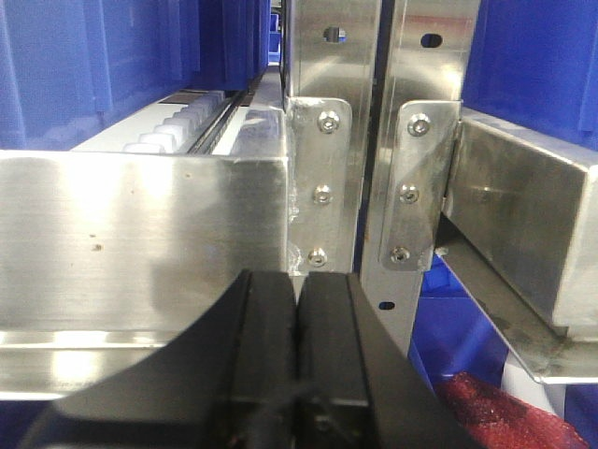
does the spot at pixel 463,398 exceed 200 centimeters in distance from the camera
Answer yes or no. no
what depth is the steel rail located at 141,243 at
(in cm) 16.8 centimeters
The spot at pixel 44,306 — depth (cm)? 18.0 centimeters
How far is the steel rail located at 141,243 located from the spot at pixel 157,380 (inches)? 4.3 inches
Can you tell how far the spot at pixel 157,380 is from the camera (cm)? 6.5 centimeters
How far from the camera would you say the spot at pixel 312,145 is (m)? 0.289 meters
